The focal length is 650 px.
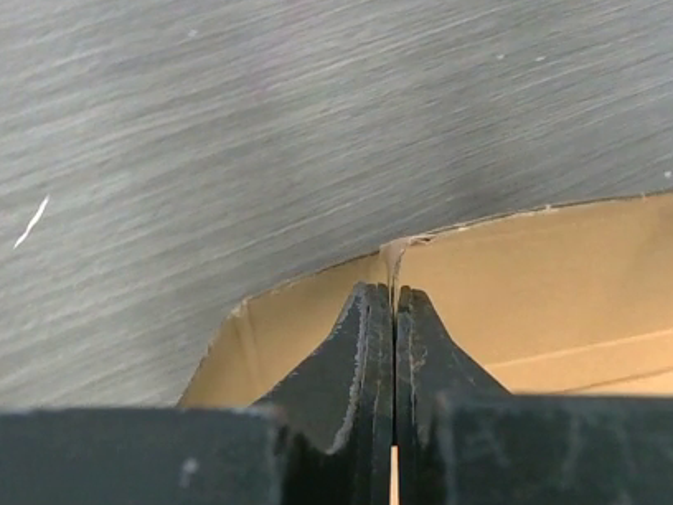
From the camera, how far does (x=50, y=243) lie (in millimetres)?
298

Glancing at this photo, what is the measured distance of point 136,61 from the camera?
0.310m

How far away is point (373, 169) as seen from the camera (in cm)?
31.1

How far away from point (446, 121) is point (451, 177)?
2.9cm

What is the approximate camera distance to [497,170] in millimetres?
316

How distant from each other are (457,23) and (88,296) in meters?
0.219

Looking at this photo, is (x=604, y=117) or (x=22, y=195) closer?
(x=22, y=195)

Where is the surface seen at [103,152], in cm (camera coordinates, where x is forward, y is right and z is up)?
(30.4, -10.5, 4.5)

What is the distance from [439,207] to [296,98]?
8.7 centimetres

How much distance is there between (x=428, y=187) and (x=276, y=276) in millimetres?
84

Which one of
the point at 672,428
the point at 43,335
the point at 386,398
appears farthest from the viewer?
the point at 43,335

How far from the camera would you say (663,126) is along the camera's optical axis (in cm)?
32.5

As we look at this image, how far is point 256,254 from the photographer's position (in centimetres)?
30.3

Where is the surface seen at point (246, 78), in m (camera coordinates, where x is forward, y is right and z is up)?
(0.313, -0.043, 0.083)

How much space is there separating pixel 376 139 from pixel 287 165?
0.147 ft

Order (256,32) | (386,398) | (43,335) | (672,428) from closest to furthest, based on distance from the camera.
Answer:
(672,428) → (386,398) → (43,335) → (256,32)

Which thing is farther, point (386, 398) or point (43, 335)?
point (43, 335)

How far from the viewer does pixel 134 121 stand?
0.307 metres

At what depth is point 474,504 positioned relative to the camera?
3.2 cm

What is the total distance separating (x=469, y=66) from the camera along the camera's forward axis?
1.054ft

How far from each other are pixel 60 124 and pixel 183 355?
11.8 cm

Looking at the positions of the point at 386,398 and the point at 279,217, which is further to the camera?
the point at 279,217

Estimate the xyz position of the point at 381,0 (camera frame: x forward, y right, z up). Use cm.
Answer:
(32.2, 2.3, 12.7)
